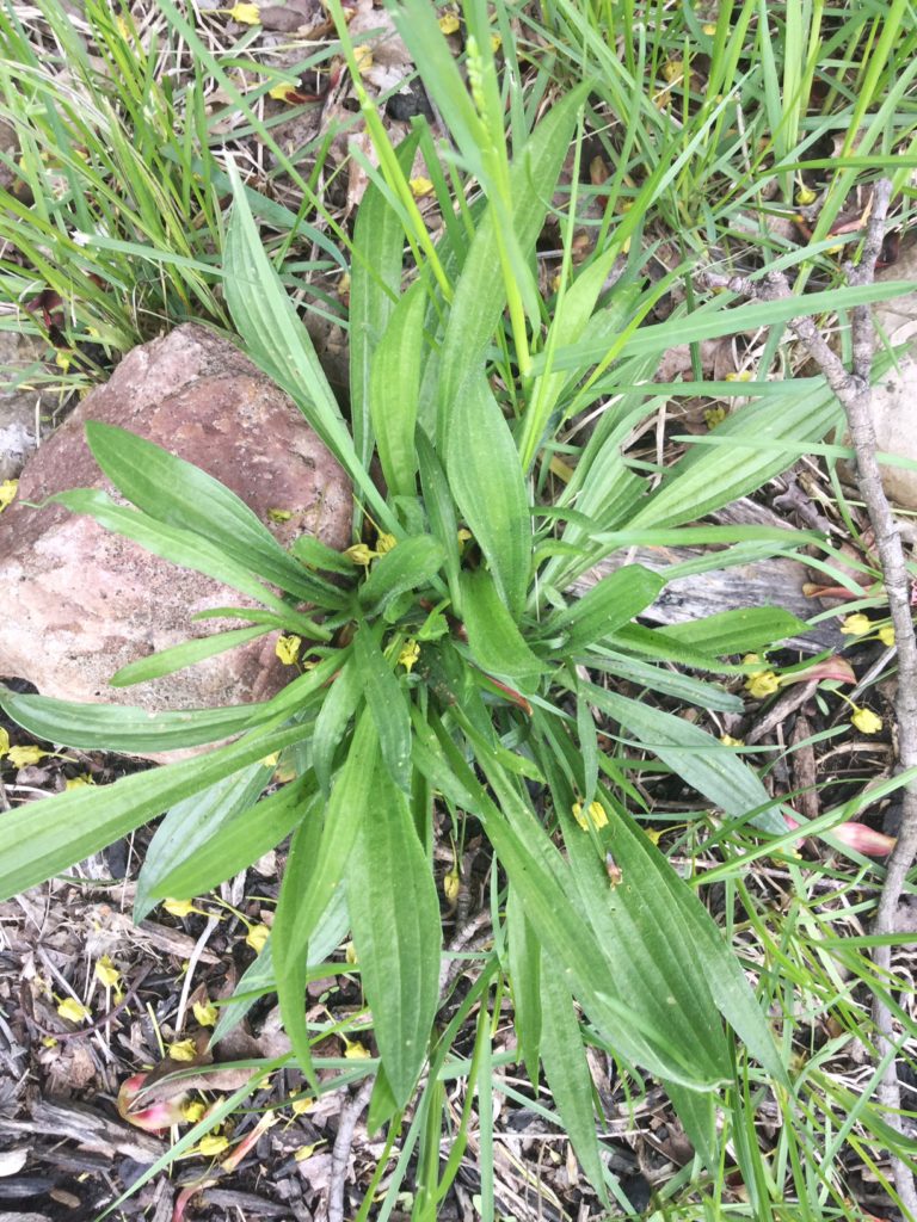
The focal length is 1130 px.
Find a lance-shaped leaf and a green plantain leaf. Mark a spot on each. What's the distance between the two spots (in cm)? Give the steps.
Lance-shaped leaf: pixel (397, 933), depth ≈ 28.6 cm
Green plantain leaf: pixel (285, 343), depth ≈ 32.4 cm
Gap across the image ≈ 16.2 cm
Depth gap = 32.4 - 28.6 = 3.8 cm
Distance = sqrt(gap across the image^2 + depth gap^2) = sqrt(16.2^2 + 3.8^2) = 16.6 cm
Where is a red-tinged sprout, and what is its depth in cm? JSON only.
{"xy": [855, 837], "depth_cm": 35.6}
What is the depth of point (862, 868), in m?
0.36
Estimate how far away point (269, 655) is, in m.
0.34
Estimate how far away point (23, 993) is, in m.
0.40
